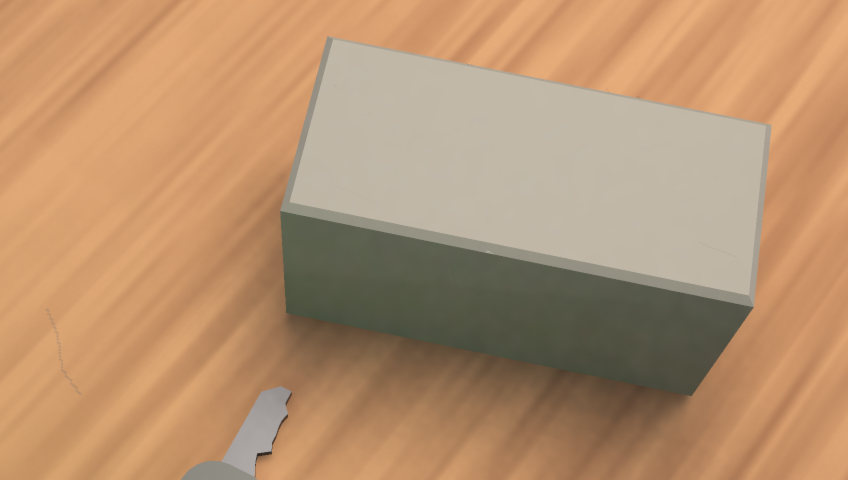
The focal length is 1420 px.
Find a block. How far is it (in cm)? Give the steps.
Pixel: (523, 217)
Edge pixels: (291, 172), (757, 265)
Size in the image = sqrt((757 - 291)**2 + (265 - 172)**2) = 475 px
Real size ~ 9.0 cm
Distance from the camera = focal length * real size / size in the image = 1420 * 9.0 / 475 = 26.9 cm
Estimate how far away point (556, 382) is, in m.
0.310
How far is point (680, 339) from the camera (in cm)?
28.4
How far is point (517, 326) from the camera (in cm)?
29.4
